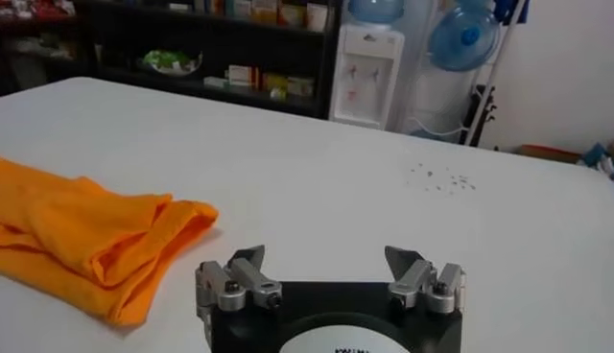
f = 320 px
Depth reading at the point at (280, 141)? 23.4 inches.
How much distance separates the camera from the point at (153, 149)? 20.9 inches.
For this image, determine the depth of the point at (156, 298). 11.7 inches.
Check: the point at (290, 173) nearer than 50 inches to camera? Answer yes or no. Yes.
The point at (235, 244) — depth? 14.4 inches.
